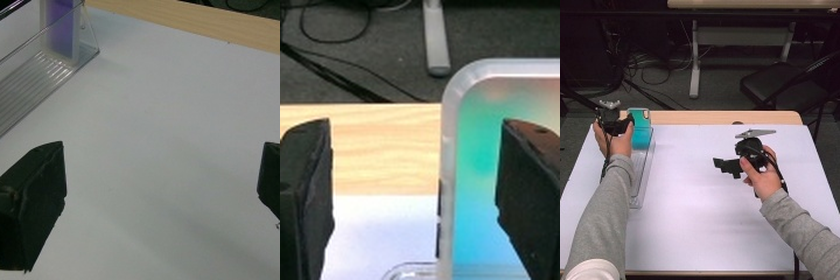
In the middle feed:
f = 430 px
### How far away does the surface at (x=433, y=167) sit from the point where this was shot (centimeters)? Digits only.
27.7

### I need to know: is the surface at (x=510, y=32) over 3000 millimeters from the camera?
no

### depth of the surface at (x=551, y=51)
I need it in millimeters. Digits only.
1440

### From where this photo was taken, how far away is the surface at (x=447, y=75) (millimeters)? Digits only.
1332

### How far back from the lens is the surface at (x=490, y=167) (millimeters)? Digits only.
106

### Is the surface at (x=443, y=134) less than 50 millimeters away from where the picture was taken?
no

